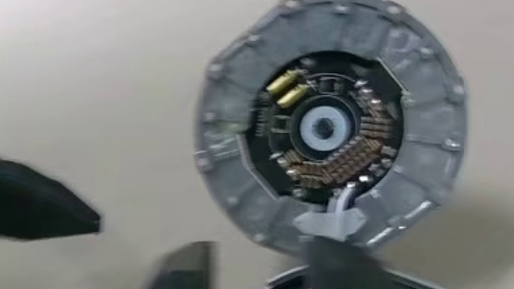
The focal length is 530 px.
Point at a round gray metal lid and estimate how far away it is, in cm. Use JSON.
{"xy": [331, 118], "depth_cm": 15.4}
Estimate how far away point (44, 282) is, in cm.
24.3
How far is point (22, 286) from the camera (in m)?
0.243
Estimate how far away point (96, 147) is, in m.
0.297
